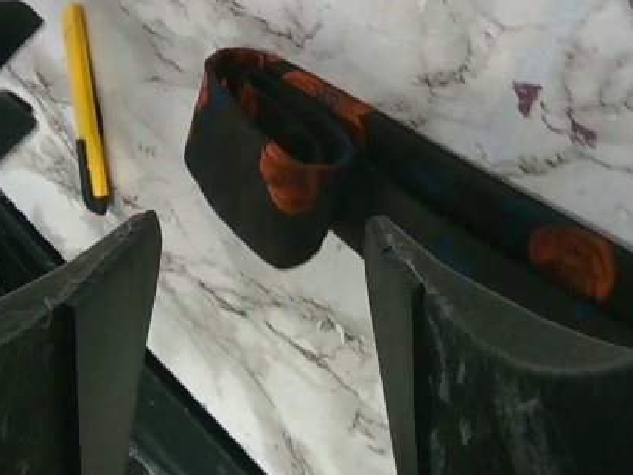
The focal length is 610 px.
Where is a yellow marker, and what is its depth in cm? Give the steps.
Pixel: (89, 145)
Endpoints: (71, 3), (99, 213)
Apparent size = √((99 - 71)² + (213 - 3)²) = 212 px
Real size ≈ 10.1 cm
Distance = focal length · real size / apparent size = 610 · 10.1 / 212 = 29.1 cm
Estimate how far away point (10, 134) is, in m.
0.146
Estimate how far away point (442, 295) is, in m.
0.093
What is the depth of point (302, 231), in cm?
17.4
